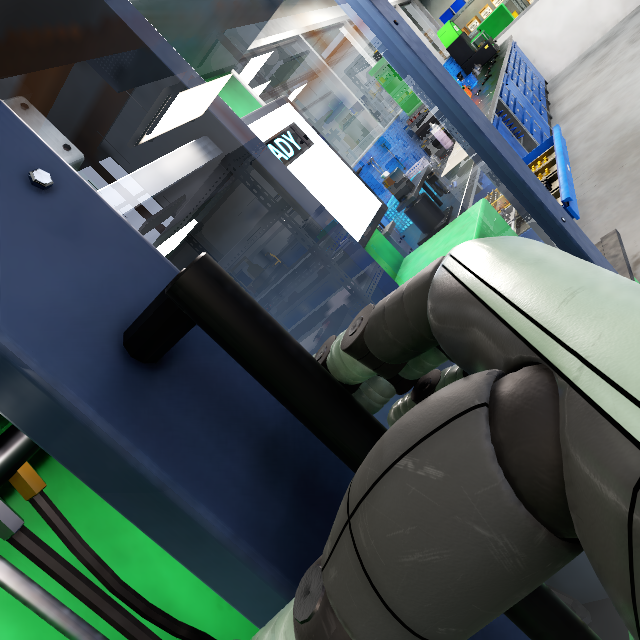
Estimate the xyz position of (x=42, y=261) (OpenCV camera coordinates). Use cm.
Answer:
(-11.0, -2.3, 22.1)

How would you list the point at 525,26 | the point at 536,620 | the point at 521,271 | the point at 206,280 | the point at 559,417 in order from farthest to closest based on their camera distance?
the point at 525,26 > the point at 536,620 > the point at 206,280 > the point at 521,271 > the point at 559,417

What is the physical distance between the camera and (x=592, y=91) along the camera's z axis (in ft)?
19.774

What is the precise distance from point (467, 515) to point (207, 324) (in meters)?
0.133

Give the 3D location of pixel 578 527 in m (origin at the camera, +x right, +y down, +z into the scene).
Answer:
(0.036, 0.029, 0.078)

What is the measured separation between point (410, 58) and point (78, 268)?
771 millimetres

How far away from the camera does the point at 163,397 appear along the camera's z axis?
226mm

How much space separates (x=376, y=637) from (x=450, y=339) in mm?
64

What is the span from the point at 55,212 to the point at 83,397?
8.6 centimetres

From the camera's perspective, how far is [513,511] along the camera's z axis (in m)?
0.085

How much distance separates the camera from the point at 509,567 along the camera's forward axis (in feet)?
0.289

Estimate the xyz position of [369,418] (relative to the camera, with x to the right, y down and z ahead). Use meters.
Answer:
(0.019, 0.038, 0.217)

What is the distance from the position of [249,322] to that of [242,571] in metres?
0.101

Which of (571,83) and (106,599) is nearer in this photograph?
(106,599)

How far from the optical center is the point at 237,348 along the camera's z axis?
0.203 meters

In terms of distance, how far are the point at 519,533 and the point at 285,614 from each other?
0.199ft

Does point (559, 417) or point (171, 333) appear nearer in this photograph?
point (559, 417)

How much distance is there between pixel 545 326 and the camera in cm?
9.5

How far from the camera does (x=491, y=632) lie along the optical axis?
0.936ft

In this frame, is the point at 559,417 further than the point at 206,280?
No

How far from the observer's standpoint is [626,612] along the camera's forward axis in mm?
71

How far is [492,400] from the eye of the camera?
0.094 metres

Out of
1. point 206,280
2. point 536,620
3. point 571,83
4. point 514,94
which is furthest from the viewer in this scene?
point 571,83
